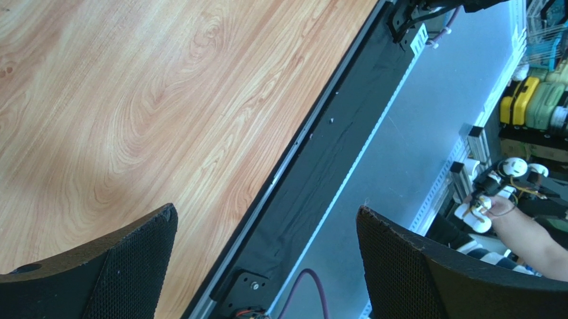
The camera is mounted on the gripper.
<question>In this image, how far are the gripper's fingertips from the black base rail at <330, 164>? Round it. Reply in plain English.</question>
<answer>Something like 34 cm.</answer>
